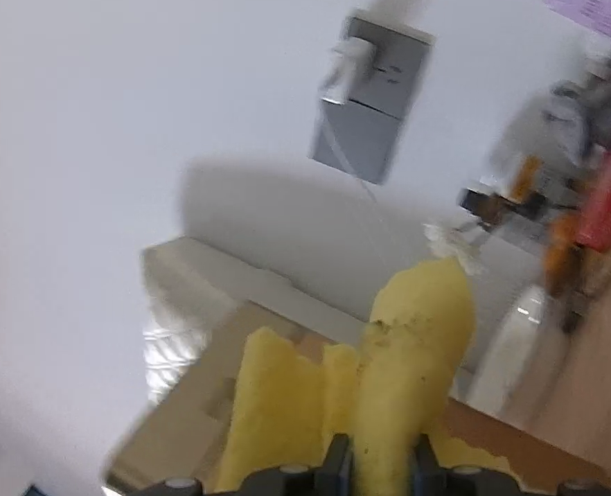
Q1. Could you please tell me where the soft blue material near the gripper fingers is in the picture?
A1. The soft material near the gripper fingers is actually yellow, and it is at the bottom centre of the picture.

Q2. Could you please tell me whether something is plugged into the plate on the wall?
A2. Yes, a white plug with a thin cord is in the wall plate.

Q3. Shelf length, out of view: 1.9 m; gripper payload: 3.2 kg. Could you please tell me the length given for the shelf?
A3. The shelf's length is given as 1.9 m.

Q4. How far are the folded yellow cloth near (402, 377) and the surface at (6, 49) from each other (inches)? Round it. Return JSON.
A4. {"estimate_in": 34}

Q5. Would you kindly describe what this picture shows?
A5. A tilted, slightly blurry view shows soft yellow material by dark gripper fingers, with an open cardboard box, a pale wall with an outlet, and assorted clutter on a brown surface behind it.

Q6. Estimate the real-world distance between the surface at (551, 0) and the surface at (305, 298). In inches, please. Round it. Return JSON.
A6. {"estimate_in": 19}

